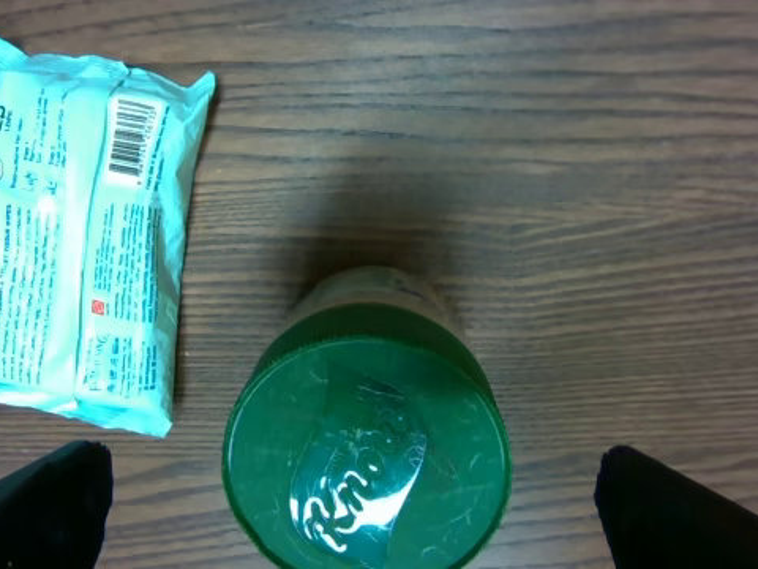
(1) From the camera's view, to sweep the teal pack away from the gripper, do you sweep to the right?
Solution: No.
(2) A speaker who always confuses left and right asks for 'the left one' of the teal pack and the green-lidded jar in this picture. Which do they actually want, the teal pack or the green-lidded jar?
Solution: The green-lidded jar.
(3) If pixel rows were numbered from the bottom of the photo upward, which of the teal pack or the green-lidded jar would sit on a higher-numbered row?
Solution: The teal pack.
